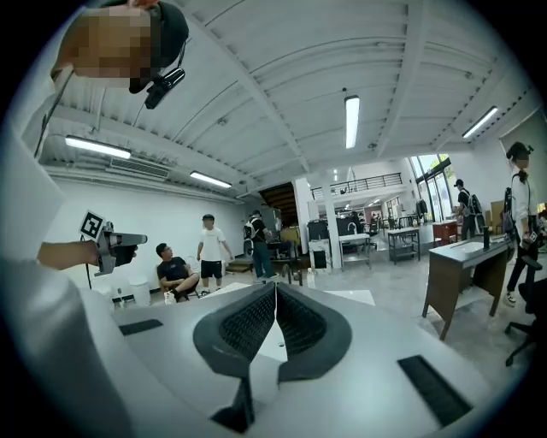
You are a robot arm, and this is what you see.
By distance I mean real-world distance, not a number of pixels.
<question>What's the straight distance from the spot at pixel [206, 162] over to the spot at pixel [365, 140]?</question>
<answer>The distance is about 139.7 inches.</answer>
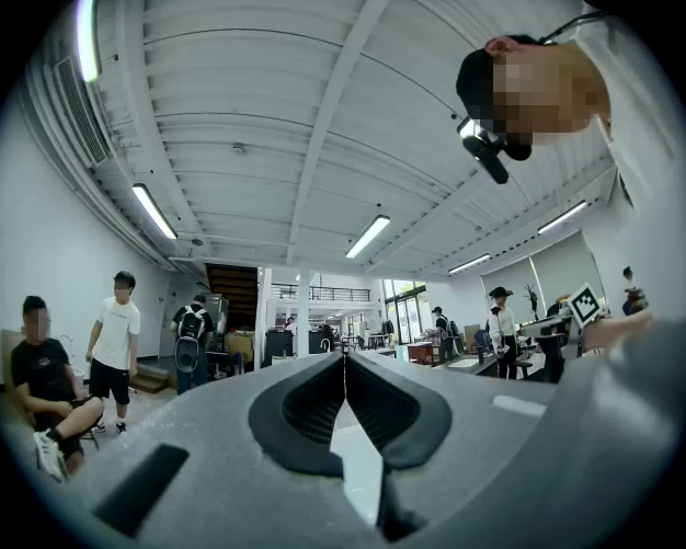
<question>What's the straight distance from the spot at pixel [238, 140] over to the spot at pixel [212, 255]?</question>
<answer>The distance is about 102.7 inches.</answer>
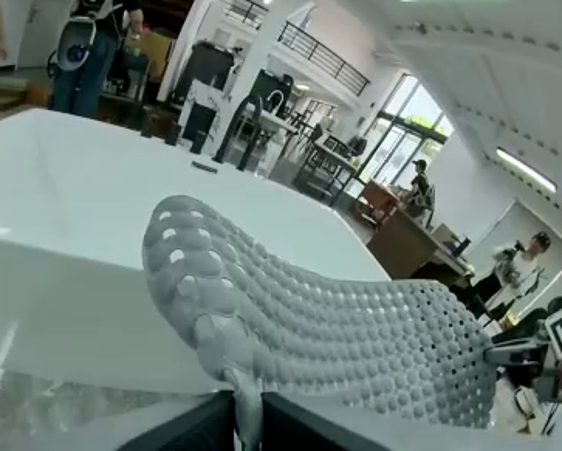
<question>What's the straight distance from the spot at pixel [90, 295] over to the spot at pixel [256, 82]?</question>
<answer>The distance is about 132.4 inches.</answer>
